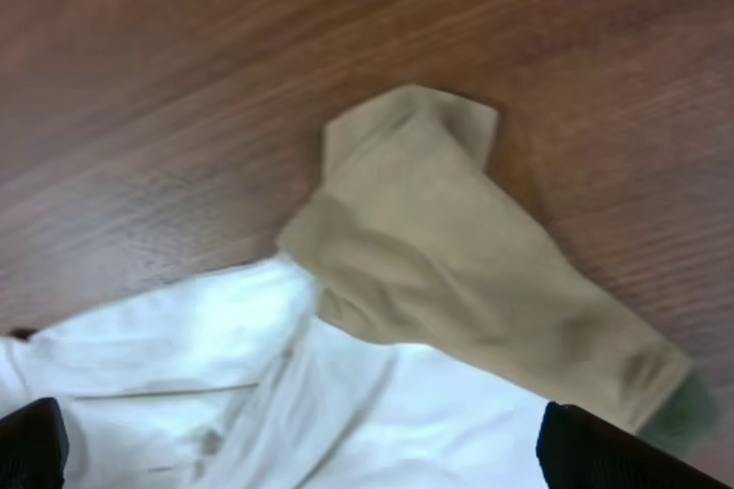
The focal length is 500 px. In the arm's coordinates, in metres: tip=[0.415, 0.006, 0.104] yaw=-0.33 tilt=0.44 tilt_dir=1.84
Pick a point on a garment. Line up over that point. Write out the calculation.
Garment: pixel (442, 273)
Where the gripper would land: (386, 311)
Error right in the image ~ 0.022 m
Error up in the image ~ 0.016 m
Image right, in the arm's axes = (cos(yaw), sin(yaw)) = (cos(-0.33), sin(-0.33)) = (0.946, -0.324)
Image up, in the arm's axes = (-sin(yaw), cos(yaw)) = (0.324, 0.946)
Move = error right * image right + error up * image up = 0.022 * (0.946, -0.324) + 0.016 * (0.324, 0.946) = (0.026, 0.008) m
Goal = tip + move = (0.415, 0.006) + (0.026, 0.008) = (0.441, 0.014) m
Distance to move = sqrt(0.026**2 + 0.008**2) = 0.027 m
Lined up to begin with (within 0.02 m)? 0.027 >= 0.02, so no
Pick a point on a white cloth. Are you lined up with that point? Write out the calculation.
White cloth: pixel (245, 415)
Where the gripper would land: (386, 311)
Error right in the image ~ -0.063 m
Error up in the image ~ -0.051 m
Image right, in the arm's axes = (cos(yaw), sin(yaw)) = (cos(-0.33), sin(-0.33)) = (0.946, -0.324)
Image up, in the arm's axes = (-sin(yaw), cos(yaw)) = (0.324, 0.946)
Move = error right * image right + error up * image up = -0.063 * (0.946, -0.324) + (-0.051) * (0.324, 0.946) = (-0.076, -0.028) m
Goal = tip + move = (0.415, 0.006) + (-0.076, -0.028) = (0.339, -0.022) m
Distance to move = sqrt((-0.076)**2 + (-0.028)**2) = 0.081 m
Lined up (within 0.02 m)? 0.081 >= 0.02, so no
